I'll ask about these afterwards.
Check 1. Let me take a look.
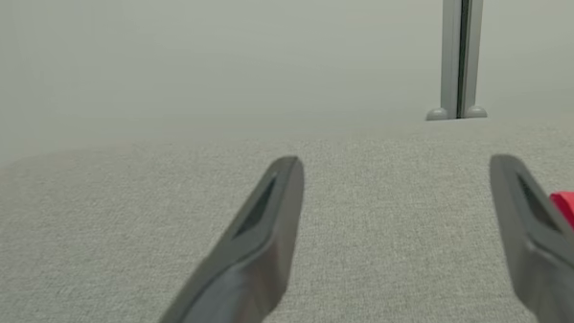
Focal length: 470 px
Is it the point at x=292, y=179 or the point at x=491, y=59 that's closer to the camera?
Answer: The point at x=292, y=179.
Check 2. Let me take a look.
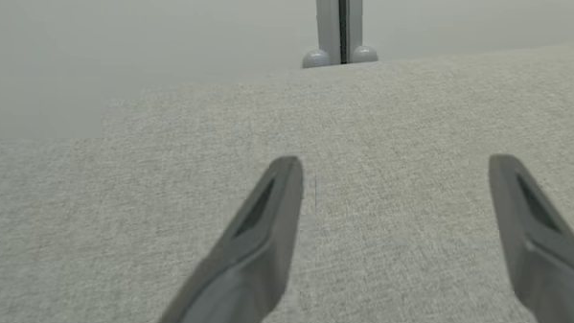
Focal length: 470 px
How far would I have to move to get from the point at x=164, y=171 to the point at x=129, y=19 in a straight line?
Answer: 442 mm.
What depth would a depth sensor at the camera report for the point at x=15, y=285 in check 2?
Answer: 192 mm.
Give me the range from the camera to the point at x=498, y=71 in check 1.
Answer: 753 mm.
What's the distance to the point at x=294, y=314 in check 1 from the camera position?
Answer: 265 mm.
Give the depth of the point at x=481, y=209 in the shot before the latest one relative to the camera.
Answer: 311 mm.
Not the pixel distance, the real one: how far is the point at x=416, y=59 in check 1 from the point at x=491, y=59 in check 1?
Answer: 133 mm.
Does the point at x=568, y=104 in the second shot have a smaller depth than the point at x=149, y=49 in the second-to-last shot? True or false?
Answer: True.
